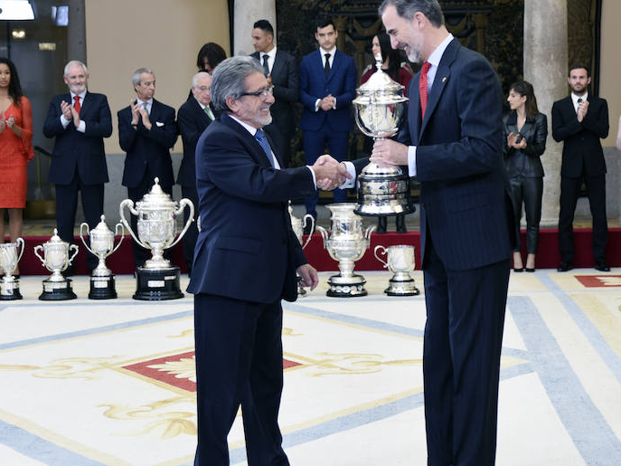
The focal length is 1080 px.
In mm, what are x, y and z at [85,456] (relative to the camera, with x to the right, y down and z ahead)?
(-889, 882, 4245)

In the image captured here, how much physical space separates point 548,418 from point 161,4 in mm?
9127

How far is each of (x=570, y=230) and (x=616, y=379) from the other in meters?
3.96

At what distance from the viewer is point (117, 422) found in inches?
187

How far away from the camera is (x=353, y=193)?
1232 cm

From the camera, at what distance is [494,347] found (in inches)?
145

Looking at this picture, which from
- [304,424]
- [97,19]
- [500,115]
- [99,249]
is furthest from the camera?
[97,19]

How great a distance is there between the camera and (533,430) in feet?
14.9

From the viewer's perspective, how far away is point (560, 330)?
6.68 metres

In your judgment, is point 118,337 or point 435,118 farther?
point 118,337

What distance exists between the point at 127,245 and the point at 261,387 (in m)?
5.80

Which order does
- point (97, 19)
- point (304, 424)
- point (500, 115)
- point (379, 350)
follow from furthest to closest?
point (97, 19) → point (379, 350) → point (304, 424) → point (500, 115)

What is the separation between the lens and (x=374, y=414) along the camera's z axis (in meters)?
4.81

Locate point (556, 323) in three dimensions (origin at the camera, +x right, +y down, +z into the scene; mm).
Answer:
(1554, 572, 6904)

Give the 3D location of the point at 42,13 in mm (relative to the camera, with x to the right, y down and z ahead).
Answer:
(-3374, -2770, 13637)

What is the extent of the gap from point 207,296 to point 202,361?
227mm

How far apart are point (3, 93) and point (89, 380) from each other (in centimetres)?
423

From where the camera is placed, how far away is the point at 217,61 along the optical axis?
8855 millimetres

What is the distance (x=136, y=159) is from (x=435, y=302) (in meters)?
5.65

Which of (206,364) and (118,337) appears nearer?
(206,364)

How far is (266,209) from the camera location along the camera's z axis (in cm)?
369

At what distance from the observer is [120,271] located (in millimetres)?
9515

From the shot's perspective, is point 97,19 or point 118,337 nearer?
point 118,337
